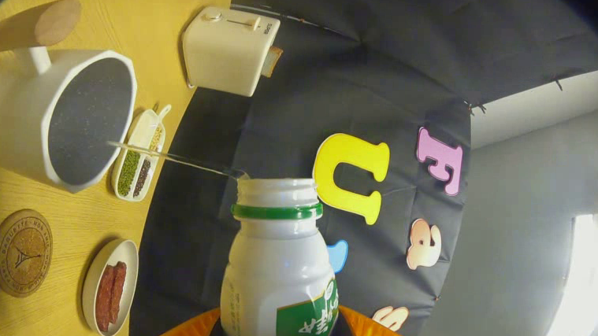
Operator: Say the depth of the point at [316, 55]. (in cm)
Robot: That's 92.9 centimetres.
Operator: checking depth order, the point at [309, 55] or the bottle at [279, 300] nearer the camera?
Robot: That's the bottle at [279, 300].
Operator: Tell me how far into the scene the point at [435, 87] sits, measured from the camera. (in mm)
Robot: The camera is 1120 millimetres from the point at [435, 87].
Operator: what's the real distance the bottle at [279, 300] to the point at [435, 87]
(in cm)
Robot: My estimate is 135.9 centimetres.
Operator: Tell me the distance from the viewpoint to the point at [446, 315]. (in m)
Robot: I'd say 1.211 metres.
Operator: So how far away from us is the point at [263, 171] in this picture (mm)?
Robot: About 760 millimetres.
